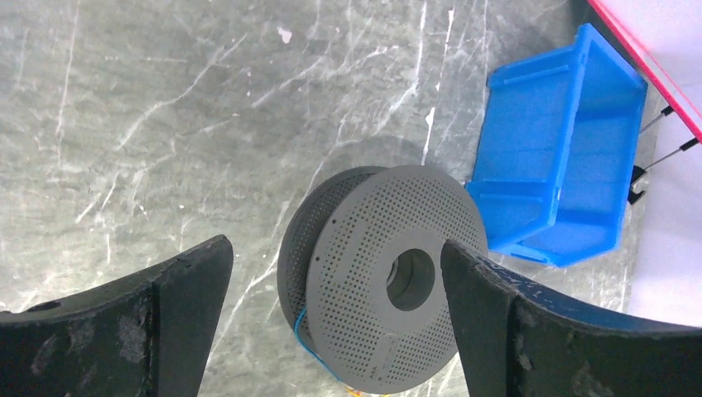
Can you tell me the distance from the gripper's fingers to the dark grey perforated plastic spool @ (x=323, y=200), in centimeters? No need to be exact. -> around 18 centimeters
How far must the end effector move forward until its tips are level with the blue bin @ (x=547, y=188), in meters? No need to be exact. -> around 0.14 meters
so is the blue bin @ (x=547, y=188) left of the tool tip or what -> nope
